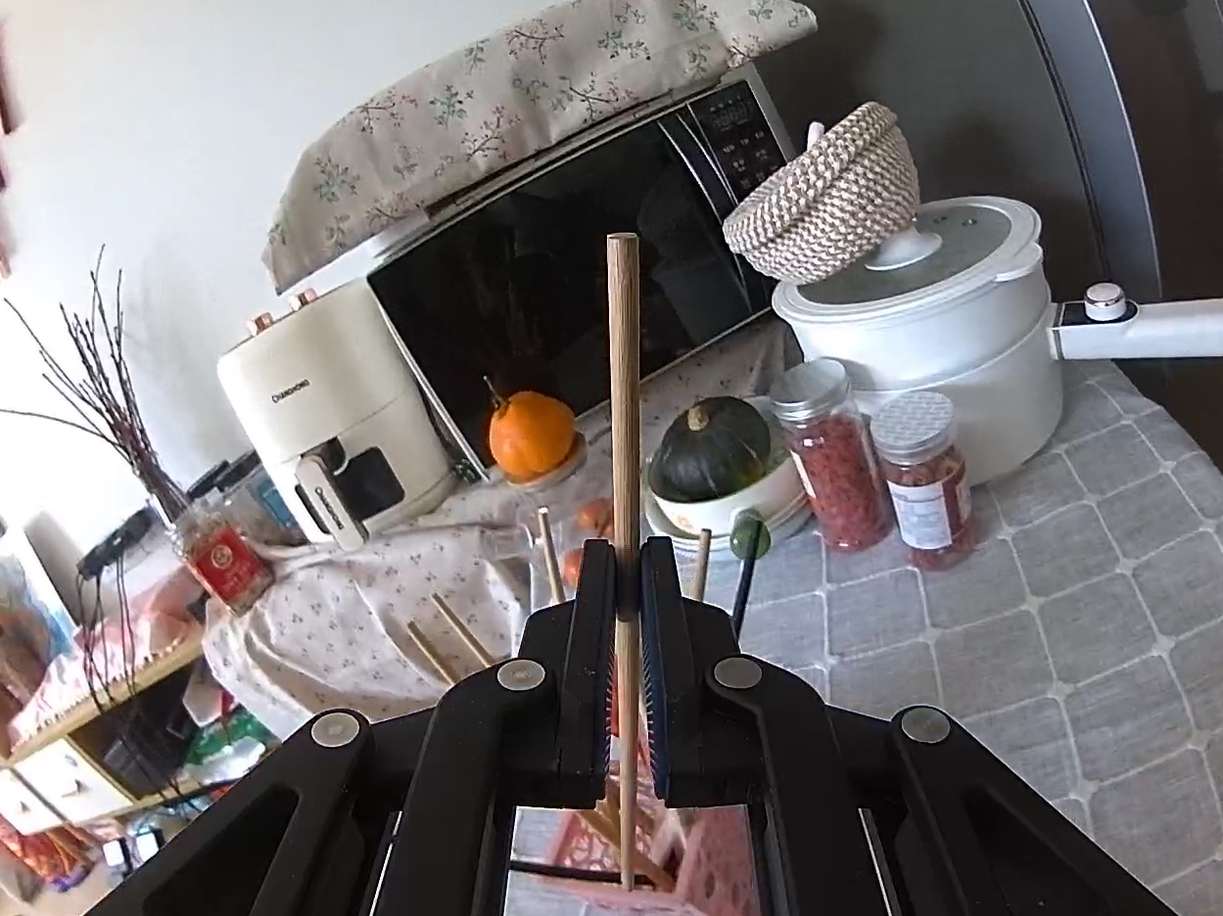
- Hooking the white pot at (931, 342) and towing it rightward across the picture would take it which way, away from the centre or toward the centre?
- Away from the centre
- If the orange at (530, 435) were pushed straight toward the green squash, which way would it move from the camera's view, right or left?
- Right
